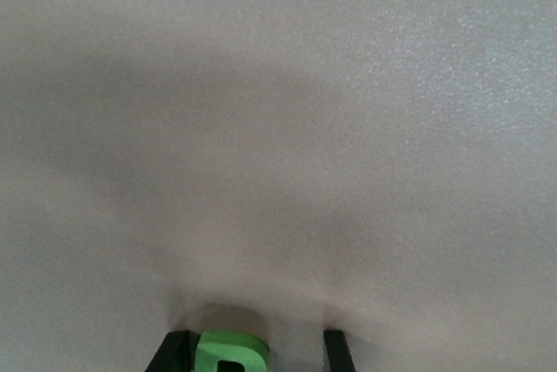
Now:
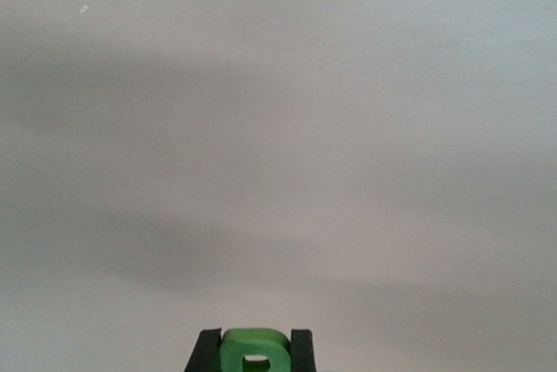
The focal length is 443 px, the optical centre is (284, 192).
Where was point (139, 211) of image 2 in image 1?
[194, 295]
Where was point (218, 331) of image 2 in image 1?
on the gripper
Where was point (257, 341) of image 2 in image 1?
moved
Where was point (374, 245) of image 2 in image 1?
out of view
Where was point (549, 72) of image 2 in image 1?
out of view
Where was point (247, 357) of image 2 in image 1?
moved
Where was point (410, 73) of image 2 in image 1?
out of view
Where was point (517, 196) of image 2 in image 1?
out of view
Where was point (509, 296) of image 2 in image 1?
out of view
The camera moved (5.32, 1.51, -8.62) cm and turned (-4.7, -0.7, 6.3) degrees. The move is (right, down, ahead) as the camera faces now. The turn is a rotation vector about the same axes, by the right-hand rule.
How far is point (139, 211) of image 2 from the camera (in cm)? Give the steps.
Same point in image 1: (194, 295)
Lens distortion: small
Corrected for the turn = (194, 295) rotated by (4.7, 0.7, -6.3) degrees = (211, 266)
Parallax in x = 211 - 139 = 72 px
Pixels from centre = 211 - 284 = -73 px
Depth = (focal length · move right - pixels from centre · move ahead) / parallax = (443 · 5.32 - (-73) · (-8.62)) / 72 = (2356.76 - 629.26) / 72 = 1727.5 / 72 = 24.0 cm
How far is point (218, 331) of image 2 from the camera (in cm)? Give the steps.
Same point in image 1: it moves with the camera, so can't triangulate
Depth ≈ 15.6 cm
